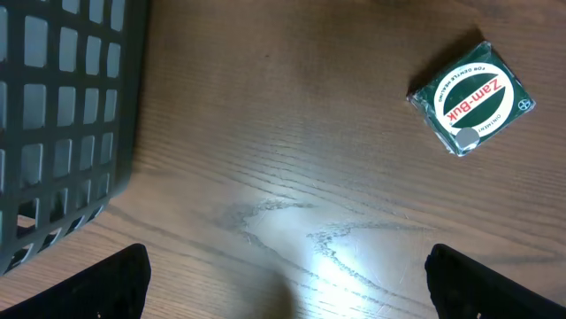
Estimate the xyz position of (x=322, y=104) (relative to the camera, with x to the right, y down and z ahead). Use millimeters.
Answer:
(33, -50, 258)

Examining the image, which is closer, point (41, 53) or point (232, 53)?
point (41, 53)

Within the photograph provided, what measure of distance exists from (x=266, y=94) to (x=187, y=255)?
0.191 m

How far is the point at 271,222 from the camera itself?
285 millimetres

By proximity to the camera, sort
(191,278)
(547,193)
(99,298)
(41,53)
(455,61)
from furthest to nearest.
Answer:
1. (191,278)
2. (547,193)
3. (455,61)
4. (41,53)
5. (99,298)

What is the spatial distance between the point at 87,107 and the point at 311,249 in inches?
8.87

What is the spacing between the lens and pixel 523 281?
0.254m

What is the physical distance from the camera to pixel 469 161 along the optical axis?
0.245 m

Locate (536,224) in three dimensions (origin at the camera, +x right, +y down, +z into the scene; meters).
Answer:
(0.216, 0.055, 0.244)

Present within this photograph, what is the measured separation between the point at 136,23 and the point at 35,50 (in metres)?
0.112

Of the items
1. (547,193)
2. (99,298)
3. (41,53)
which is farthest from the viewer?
(547,193)

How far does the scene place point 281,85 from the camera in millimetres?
261

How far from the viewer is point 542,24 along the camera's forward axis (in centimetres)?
22.0

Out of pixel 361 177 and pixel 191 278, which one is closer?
pixel 361 177

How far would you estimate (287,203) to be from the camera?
0.279 m

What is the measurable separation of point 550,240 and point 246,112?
0.289m

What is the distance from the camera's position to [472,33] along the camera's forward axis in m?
0.228

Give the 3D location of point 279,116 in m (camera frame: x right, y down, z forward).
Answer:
(-0.006, -0.040, 0.267)

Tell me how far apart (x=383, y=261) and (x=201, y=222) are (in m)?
0.186

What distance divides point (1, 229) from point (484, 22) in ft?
1.165

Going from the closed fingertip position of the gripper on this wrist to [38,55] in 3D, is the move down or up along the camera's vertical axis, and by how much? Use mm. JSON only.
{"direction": "up", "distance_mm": 93}

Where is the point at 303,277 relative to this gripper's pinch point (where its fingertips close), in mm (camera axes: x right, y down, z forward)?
(20, 85, 194)

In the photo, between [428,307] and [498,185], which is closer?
[498,185]

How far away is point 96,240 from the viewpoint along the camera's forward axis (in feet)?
1.068

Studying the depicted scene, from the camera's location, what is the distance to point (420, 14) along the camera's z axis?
0.233m

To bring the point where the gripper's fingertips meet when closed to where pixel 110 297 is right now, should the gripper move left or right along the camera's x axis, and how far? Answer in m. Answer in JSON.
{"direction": "left", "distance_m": 0.046}

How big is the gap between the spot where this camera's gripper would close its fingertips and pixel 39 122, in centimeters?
17.4
